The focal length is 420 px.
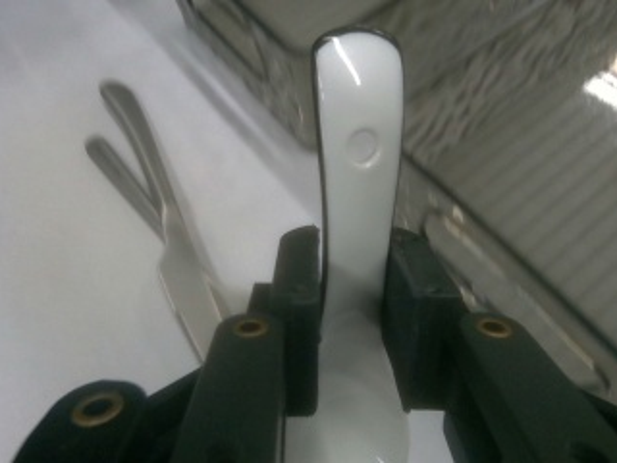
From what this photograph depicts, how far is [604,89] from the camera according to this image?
0.245m

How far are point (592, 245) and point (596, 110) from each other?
0.086 meters

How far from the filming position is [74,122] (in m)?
0.265

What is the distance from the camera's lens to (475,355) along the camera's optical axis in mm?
63

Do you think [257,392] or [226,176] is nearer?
[257,392]

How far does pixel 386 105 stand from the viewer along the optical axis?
7.2 centimetres

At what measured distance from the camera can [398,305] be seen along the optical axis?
0.270 feet

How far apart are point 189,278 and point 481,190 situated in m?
0.160

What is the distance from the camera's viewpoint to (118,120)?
0.263m

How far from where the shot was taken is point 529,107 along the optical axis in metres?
0.244

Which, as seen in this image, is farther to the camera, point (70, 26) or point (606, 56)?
point (70, 26)

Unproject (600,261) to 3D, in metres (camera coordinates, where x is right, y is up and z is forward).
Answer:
(0.145, -0.015, 0.205)

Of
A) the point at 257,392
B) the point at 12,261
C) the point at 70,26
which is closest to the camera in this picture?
the point at 257,392

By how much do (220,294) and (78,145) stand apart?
137mm

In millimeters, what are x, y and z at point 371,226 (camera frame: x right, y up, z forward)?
(13, 1, 87)

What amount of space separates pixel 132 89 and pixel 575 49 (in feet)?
0.895

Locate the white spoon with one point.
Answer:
(357, 174)

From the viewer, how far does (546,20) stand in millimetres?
188
